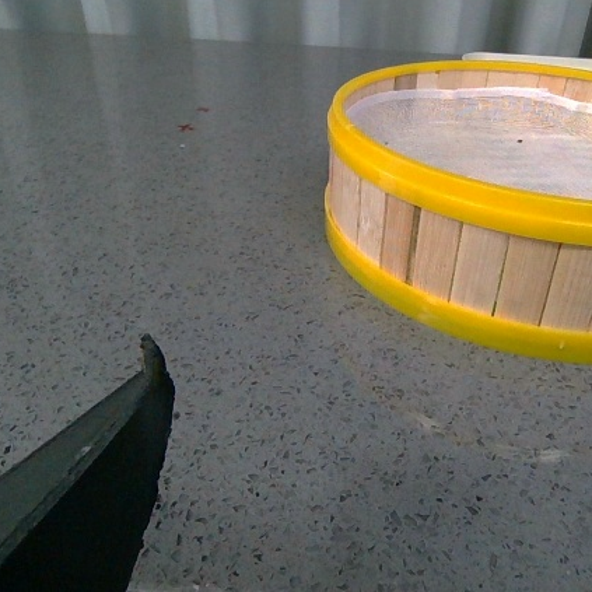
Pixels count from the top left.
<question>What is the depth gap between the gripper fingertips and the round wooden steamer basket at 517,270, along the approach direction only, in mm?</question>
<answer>98 mm</answer>
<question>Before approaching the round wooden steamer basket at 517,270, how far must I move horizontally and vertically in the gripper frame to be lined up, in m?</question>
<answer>0.052 m right, then 0.035 m down</answer>
